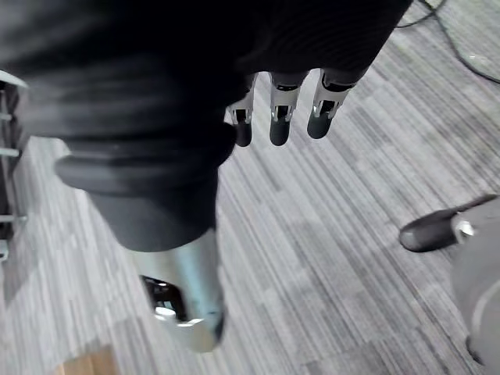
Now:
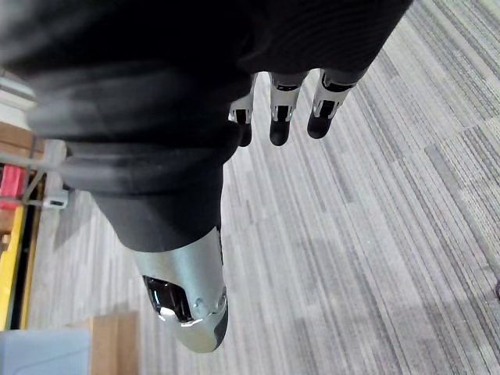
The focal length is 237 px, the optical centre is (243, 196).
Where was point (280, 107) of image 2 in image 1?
on the gripper
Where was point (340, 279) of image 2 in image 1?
[284, 260]
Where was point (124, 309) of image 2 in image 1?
[96, 346]
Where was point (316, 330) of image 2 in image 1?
[275, 310]
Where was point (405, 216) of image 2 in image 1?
[323, 193]
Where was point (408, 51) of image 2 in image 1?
hidden
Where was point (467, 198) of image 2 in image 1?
[364, 168]
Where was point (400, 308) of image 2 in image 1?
[334, 271]
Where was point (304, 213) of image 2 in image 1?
[244, 209]
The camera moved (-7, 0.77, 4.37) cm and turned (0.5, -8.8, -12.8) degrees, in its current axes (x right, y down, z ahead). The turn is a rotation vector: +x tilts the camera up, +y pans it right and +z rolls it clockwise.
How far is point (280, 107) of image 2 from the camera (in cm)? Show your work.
Match in image 1: it moves with the camera, so can't triangulate
Depth ~ 15.2 cm
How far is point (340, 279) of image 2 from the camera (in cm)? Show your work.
Match in image 1: (284, 260)
Lens distortion: small
Without the rotation = (284, 260) rotated by (-0.5, 8.8, 12.8) degrees = (306, 276)
Shift in x = 306 - 340 = -34 px
Pixels from centre = 306 - 243 = 63 px
Depth = (focal length * move right - pixels from centre * move ahead) / shift = (237 * (-7) - 63 * 4.37) / (-34) = (-1659 - 275.31) / (-34) = -1934.31 / (-34) = 56.9 cm
